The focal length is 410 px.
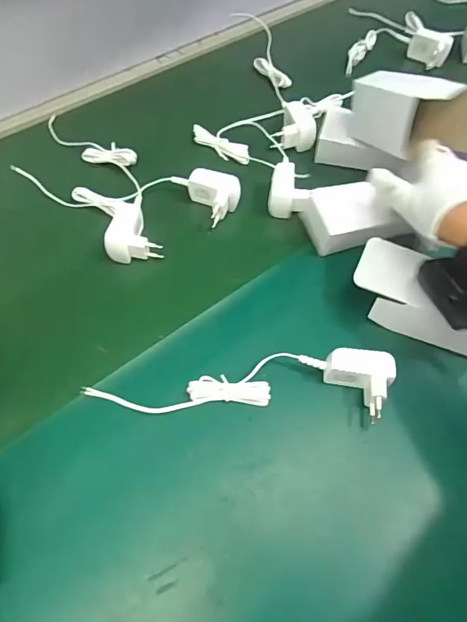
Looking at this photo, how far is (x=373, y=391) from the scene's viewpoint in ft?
1.20

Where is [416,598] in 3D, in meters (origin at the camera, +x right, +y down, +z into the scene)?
(0.141, 0.222, 0.319)

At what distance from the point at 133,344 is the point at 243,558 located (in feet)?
0.79

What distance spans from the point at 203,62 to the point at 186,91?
58 mm

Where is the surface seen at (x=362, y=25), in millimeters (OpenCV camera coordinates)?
(236, -521, 756)

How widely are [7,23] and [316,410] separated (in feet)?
1.89

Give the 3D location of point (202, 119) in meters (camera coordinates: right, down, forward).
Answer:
(-0.062, -0.377, 0.815)

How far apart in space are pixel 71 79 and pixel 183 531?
60.4cm

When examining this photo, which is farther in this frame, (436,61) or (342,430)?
(436,61)

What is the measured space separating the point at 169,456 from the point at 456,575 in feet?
0.82

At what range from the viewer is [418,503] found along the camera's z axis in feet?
1.16

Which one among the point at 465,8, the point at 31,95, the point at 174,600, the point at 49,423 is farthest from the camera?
the point at 465,8

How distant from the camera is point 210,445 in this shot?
372mm

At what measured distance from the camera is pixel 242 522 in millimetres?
346

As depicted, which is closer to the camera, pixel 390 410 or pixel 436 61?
pixel 390 410

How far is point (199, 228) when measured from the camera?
0.49m

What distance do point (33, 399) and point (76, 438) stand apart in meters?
0.08

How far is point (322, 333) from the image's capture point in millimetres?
431

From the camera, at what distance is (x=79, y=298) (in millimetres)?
451

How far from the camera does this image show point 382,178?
416 millimetres

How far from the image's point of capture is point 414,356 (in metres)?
0.41

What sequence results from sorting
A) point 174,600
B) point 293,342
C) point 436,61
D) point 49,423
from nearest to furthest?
point 174,600, point 49,423, point 293,342, point 436,61

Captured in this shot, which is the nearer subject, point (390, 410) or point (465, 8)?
point (390, 410)
